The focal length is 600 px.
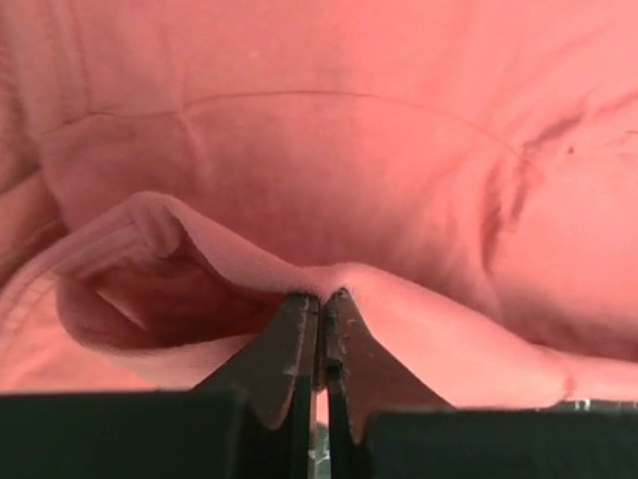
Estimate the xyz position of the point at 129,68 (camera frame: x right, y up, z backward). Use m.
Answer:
(-0.058, 0.052, -0.181)

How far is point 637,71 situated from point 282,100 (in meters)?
0.208

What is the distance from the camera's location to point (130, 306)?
0.623 ft

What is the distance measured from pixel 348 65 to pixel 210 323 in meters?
0.104

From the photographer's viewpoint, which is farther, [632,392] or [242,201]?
[632,392]

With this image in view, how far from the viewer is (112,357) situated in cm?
17.8

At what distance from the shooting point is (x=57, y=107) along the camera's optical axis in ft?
0.578

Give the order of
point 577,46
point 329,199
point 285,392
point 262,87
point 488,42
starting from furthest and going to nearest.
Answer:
point 577,46, point 488,42, point 329,199, point 262,87, point 285,392

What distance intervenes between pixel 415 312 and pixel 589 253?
0.623ft

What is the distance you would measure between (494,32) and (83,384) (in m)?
0.213

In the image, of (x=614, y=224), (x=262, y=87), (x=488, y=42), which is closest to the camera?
(x=262, y=87)

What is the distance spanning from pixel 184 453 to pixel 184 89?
0.174 meters

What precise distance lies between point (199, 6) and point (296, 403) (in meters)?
0.146

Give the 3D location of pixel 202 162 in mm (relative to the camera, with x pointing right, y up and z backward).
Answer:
(-39, 26, -202)

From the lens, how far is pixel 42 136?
17.7 centimetres

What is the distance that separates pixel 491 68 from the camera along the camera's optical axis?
0.258 meters

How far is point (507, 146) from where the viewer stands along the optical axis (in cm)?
27.6

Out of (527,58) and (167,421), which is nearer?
(167,421)

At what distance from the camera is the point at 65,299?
0.587 ft

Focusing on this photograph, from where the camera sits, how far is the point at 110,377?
201mm

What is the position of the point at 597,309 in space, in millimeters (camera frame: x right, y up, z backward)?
(169, -43, -359)

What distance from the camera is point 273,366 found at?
9.1 centimetres

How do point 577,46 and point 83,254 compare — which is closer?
point 83,254
